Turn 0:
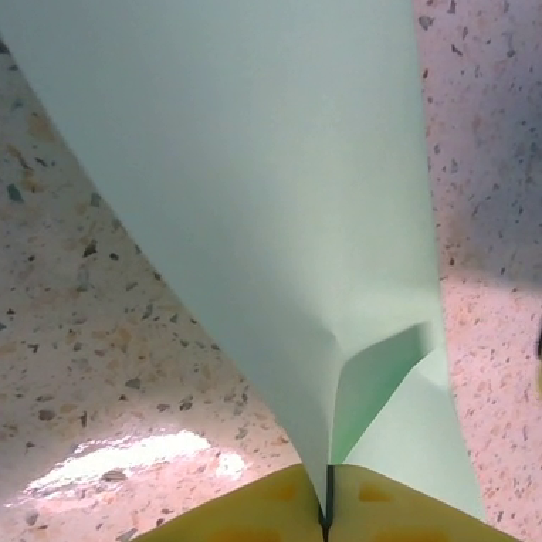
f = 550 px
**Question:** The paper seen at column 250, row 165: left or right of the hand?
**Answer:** Left.

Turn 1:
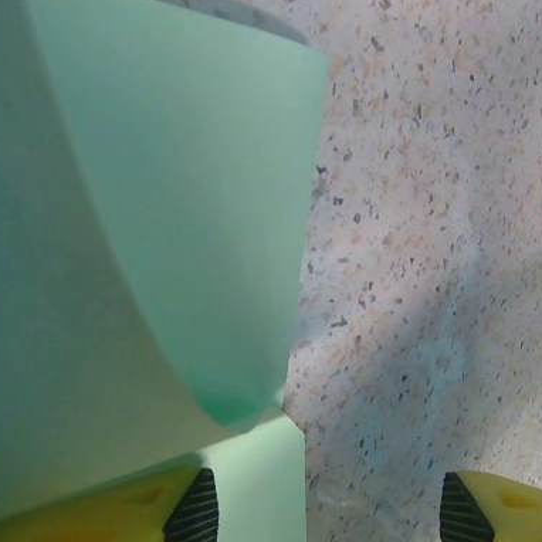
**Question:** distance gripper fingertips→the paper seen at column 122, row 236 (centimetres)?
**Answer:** Roughly 5.4 cm.

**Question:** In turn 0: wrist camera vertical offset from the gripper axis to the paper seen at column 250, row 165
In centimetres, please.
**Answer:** 4.7 cm up.

